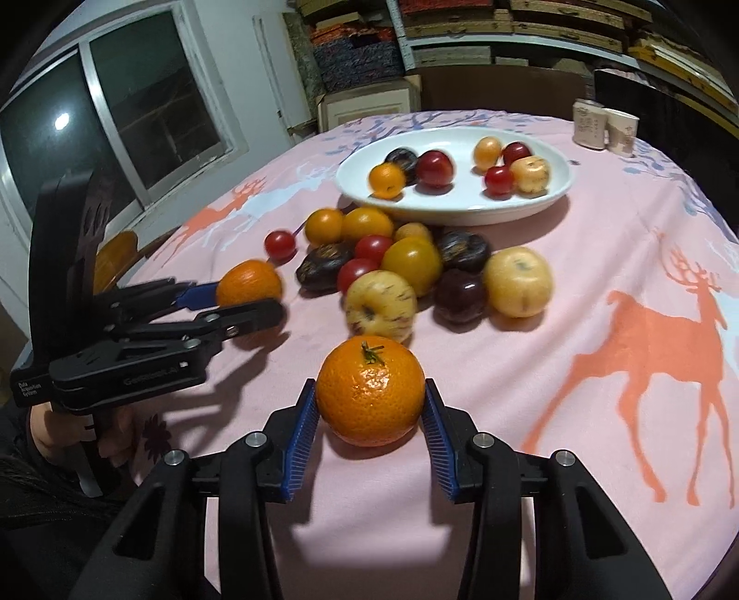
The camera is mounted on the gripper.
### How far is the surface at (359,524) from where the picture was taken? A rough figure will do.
approximately 4 inches

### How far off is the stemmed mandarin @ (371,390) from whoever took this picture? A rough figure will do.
approximately 4 inches

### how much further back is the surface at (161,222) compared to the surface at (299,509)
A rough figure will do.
approximately 34 inches

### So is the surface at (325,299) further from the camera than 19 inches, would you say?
no

